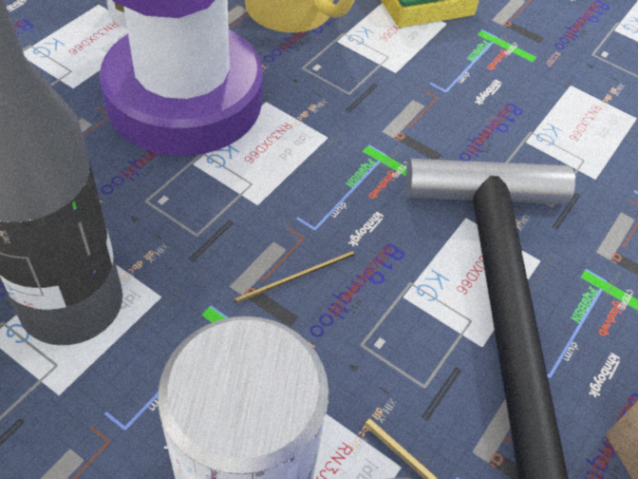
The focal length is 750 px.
depth of the hammer at (508, 288) - 44.6cm
foreground pick, the can at (243, 402) vs the surface at (193, 11) - the can at (243, 402)
the surface at (303, 437) distance from lens - 28.3cm
the surface at (466, 443) camera range - 41.3cm
estimated depth of the surface at (222, 64) - 50.5cm
